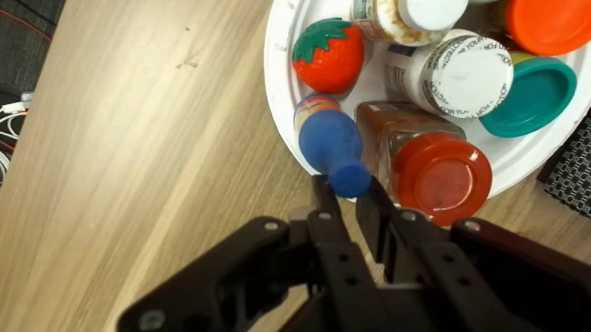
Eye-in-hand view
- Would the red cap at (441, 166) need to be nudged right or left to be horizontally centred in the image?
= left
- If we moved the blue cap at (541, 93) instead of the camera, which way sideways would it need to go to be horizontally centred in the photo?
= left
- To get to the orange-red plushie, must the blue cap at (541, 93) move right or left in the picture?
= left
